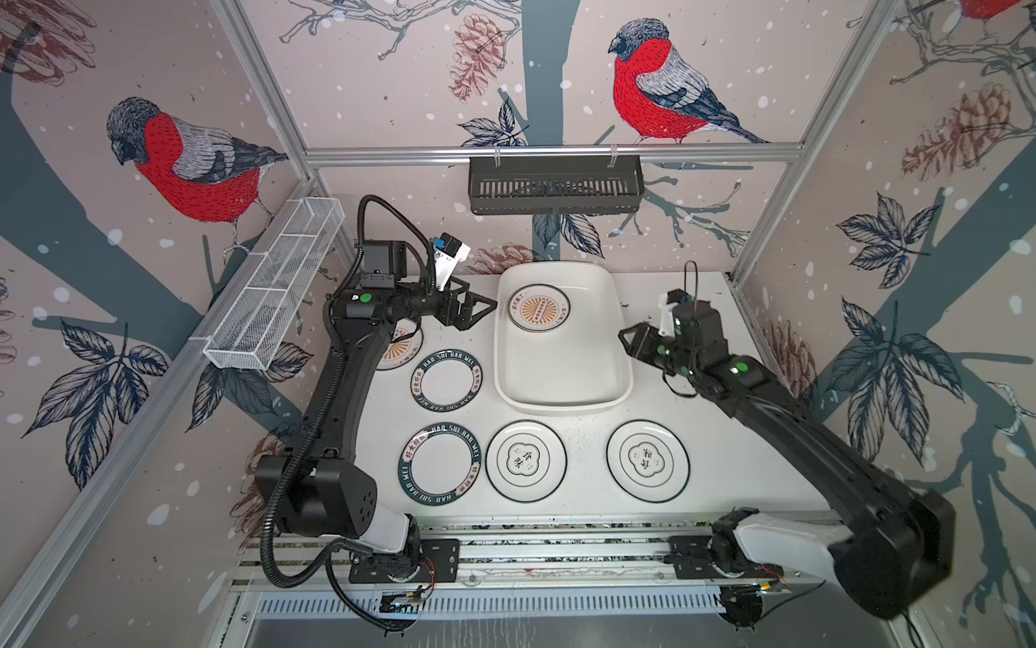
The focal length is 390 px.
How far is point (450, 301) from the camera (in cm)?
65.1
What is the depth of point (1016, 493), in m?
0.542
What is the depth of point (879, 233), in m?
0.732
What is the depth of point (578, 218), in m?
1.129
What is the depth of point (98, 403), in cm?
52.1
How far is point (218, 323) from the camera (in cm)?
66.6
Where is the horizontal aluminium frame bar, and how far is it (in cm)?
(318, 156), 93.5 cm
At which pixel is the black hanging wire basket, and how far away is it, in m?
(499, 186), 0.956 m
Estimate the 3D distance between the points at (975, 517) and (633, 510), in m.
0.518
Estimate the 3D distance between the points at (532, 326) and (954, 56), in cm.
92.3
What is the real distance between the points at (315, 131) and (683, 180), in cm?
91.7
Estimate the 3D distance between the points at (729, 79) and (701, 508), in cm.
91.4
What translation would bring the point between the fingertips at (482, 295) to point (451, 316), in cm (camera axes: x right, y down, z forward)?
-4.1, 4.0, -8.9
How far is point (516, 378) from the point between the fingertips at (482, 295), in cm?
32.1
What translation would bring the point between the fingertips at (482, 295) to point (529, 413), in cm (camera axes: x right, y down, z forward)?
9.1, 27.5, 17.9
